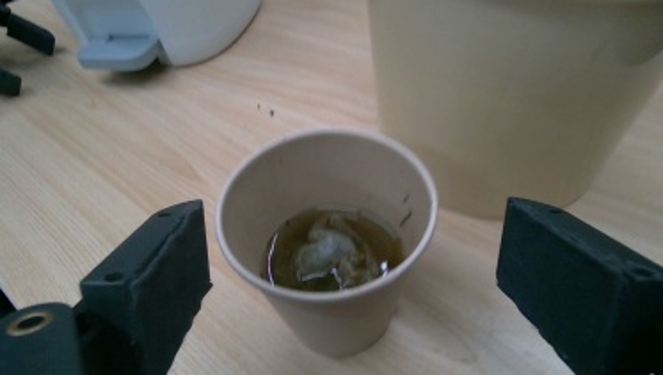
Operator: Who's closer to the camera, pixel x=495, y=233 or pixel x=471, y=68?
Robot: pixel x=471, y=68
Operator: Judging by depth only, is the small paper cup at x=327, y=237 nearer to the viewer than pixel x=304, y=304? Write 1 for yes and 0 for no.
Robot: 0
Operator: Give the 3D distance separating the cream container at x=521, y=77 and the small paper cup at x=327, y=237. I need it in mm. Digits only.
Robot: 101
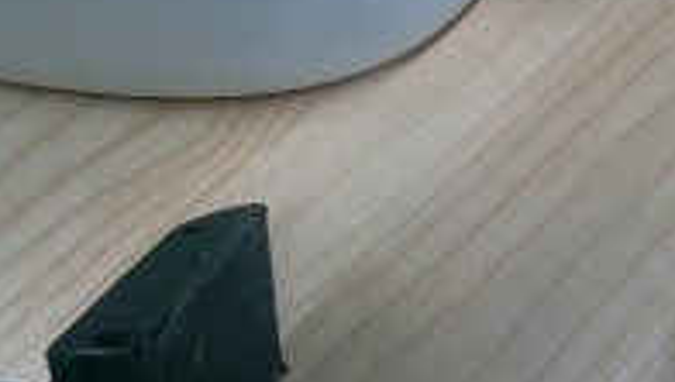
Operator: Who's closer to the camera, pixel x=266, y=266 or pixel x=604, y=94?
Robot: pixel x=266, y=266
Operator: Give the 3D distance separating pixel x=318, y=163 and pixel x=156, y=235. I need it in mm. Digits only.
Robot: 27
